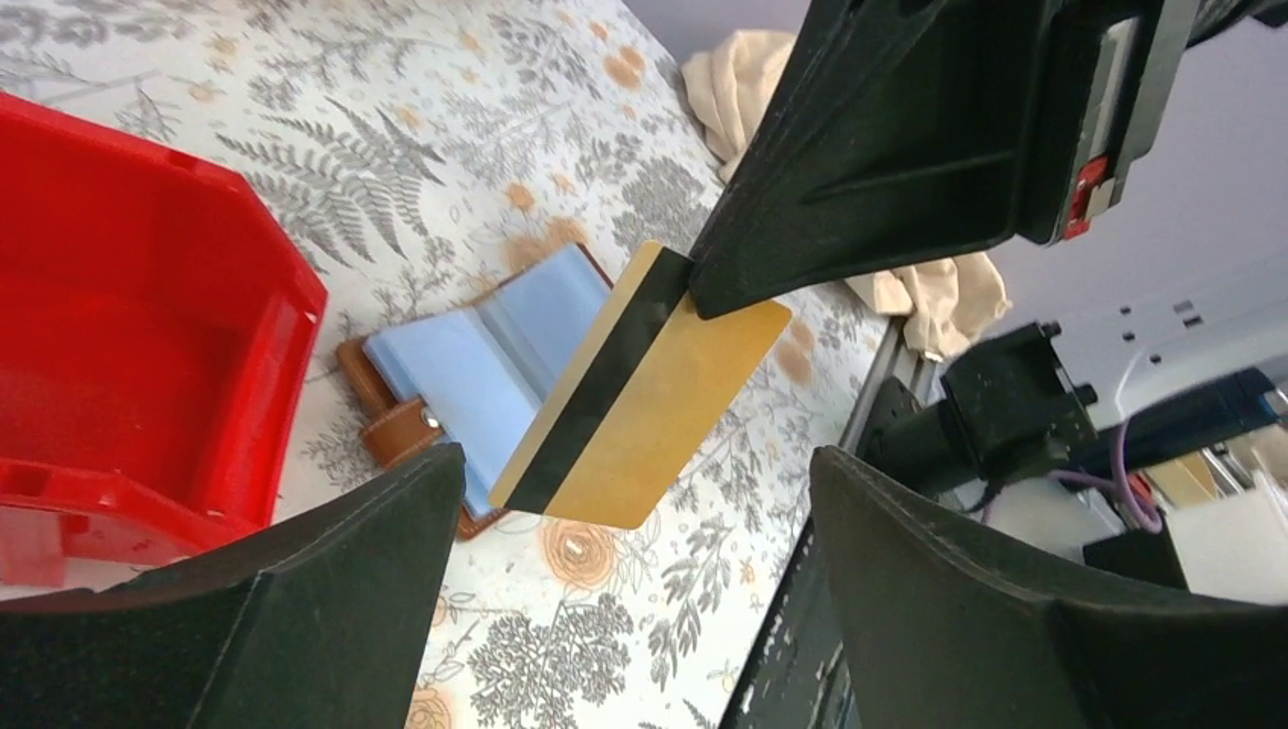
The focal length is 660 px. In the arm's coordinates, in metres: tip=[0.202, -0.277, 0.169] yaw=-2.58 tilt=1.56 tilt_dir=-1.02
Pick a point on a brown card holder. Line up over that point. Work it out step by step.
Brown card holder: pixel (400, 433)
Going straight down, the gripper lands at: (543, 528)
Gap right in the image: about -0.027 m
Gap up in the image: about 0.071 m
Image right, in the arm's axes = (cos(yaw), sin(yaw)) = (cos(-2.58), sin(-2.58)) = (-0.846, -0.533)
Image up, in the arm's axes = (-sin(yaw), cos(yaw)) = (0.533, -0.846)
Move = gap right * image right + gap up * image up = -0.027 * (-0.846, -0.533) + 0.071 * (0.533, -0.846) = (0.061, -0.046) m
New position = tip + move = (0.202, -0.277) + (0.061, -0.046) = (0.263, -0.323) m
Distance to move = sqrt(0.061^2 + (-0.046)^2) = 0.076 m
Lined up to begin with (within 0.02 m)? 0.076 >= 0.02, so no
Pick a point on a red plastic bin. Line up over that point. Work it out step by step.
Red plastic bin: pixel (163, 295)
Going straight down, the gripper lands at: (543, 528)
Gap right in the image: about -0.127 m
Gap up in the image: about 0.102 m
Image right, in the arm's axes = (cos(yaw), sin(yaw)) = (cos(-2.58), sin(-2.58)) = (-0.846, -0.533)
Image up, in the arm's axes = (-sin(yaw), cos(yaw)) = (0.533, -0.846)
Move = gap right * image right + gap up * image up = -0.127 * (-0.846, -0.533) + 0.102 * (0.533, -0.846) = (0.162, -0.019) m
New position = tip + move = (0.202, -0.277) + (0.162, -0.019) = (0.364, -0.296) m
Distance to move = sqrt(0.162^2 + (-0.019)^2) = 0.163 m
Lined up to begin with (within 0.02 m)? 0.163 >= 0.02, so no
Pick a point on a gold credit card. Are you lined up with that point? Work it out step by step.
Gold credit card: pixel (659, 371)
Going straight down, the gripper lands at: (543, 528)
Gap right in the image: about 0.007 m
Gap up in the image: about 0.028 m
Image right, in the arm's axes = (cos(yaw), sin(yaw)) = (cos(-2.58), sin(-2.58)) = (-0.846, -0.533)
Image up, in the arm's axes = (-sin(yaw), cos(yaw)) = (0.533, -0.846)
Move = gap right * image right + gap up * image up = 0.007 * (-0.846, -0.533) + 0.028 * (0.533, -0.846) = (0.009, -0.027) m
New position = tip + move = (0.202, -0.277) + (0.009, -0.027) = (0.211, -0.304) m
Distance to move = sqrt(0.009^2 + (-0.027)^2) = 0.028 m
Lined up (within 0.02 m)? 0.028 >= 0.02, so no
